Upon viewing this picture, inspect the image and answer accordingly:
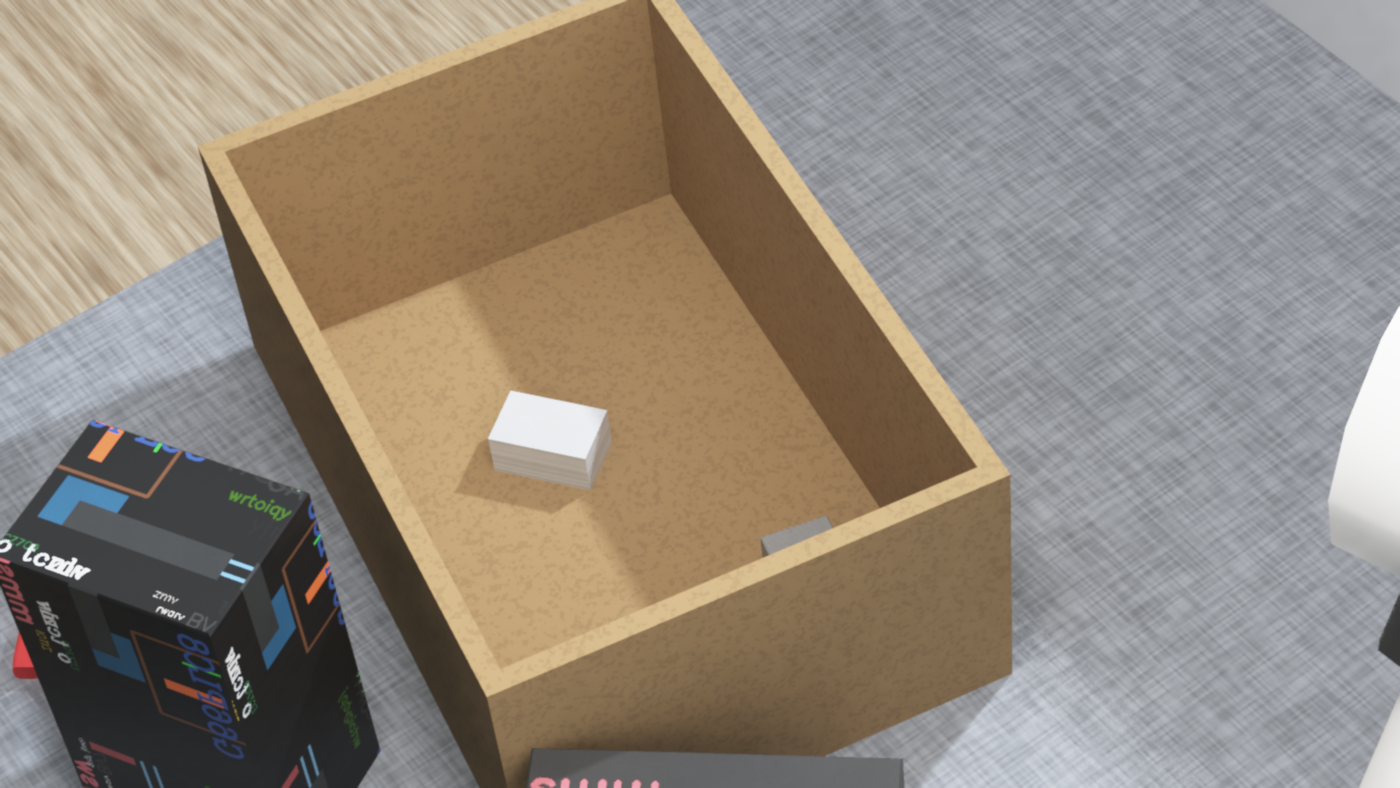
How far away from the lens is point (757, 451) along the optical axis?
128.0 centimetres

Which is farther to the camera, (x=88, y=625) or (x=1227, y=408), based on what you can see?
(x=1227, y=408)

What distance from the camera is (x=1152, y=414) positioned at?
50.38 inches

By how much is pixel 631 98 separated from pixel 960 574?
0.292 meters

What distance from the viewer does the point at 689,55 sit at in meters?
1.264

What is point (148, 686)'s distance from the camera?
1095 mm

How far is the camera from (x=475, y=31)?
2.401 meters

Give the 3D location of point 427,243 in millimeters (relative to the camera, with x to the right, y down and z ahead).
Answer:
(-115, -63, 1333)

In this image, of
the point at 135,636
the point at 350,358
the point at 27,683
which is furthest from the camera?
the point at 350,358

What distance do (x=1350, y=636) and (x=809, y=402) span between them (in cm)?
23.9

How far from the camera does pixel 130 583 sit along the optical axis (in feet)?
3.487

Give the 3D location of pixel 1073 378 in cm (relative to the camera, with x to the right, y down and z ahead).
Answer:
(15.3, -0.6, 129.5)

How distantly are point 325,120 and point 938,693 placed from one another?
33.3cm

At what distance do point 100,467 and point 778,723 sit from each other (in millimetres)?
261

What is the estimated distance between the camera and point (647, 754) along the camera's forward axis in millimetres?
1093

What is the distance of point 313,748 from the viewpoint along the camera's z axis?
1146 millimetres

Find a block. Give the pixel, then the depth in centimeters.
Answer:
(550, 440), 126.6 centimeters

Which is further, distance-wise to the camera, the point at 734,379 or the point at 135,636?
the point at 734,379
